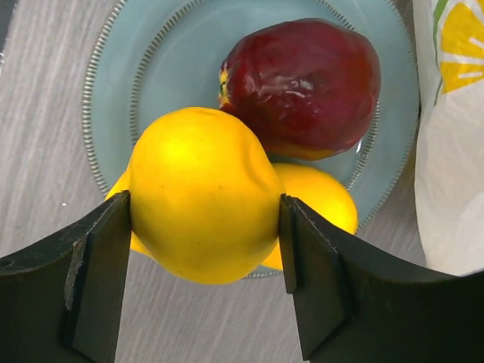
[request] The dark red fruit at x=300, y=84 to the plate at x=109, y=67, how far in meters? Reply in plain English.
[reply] I'd say 0.107 metres.
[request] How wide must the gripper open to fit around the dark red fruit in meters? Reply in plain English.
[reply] Probably around 0.082 metres.
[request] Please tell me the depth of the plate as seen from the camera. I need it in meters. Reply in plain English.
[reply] 0.199 metres.
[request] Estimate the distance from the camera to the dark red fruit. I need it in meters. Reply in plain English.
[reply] Approximately 0.166 metres.
